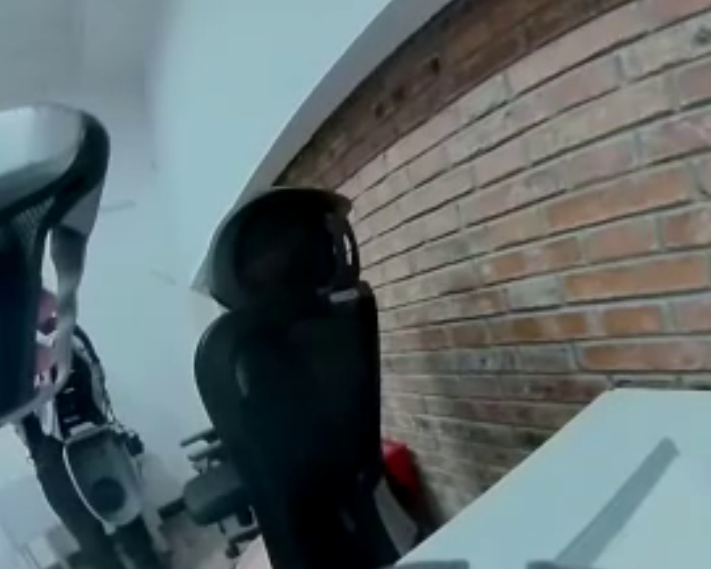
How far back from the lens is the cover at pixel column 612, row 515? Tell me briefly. Somewhere near 237 millimetres.
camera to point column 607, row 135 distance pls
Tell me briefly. Roughly 478 millimetres from the viewpoint.
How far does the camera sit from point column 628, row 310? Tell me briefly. Depth: 485 millimetres.
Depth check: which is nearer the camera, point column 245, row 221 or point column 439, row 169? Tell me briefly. Should be point column 245, row 221.
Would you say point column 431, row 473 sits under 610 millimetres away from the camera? no
